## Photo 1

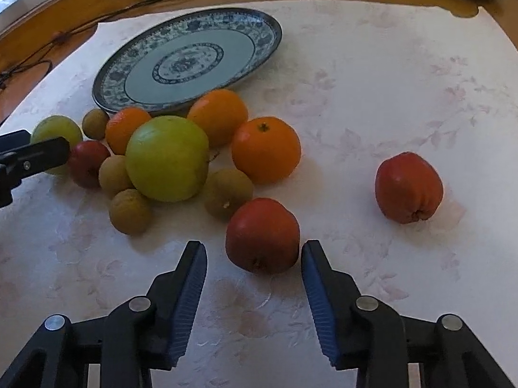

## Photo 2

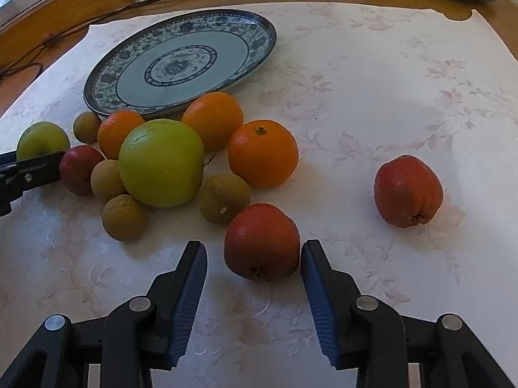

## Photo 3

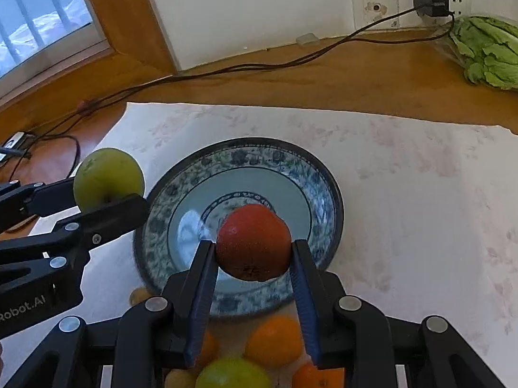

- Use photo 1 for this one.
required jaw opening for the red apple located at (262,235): 3.0 cm.
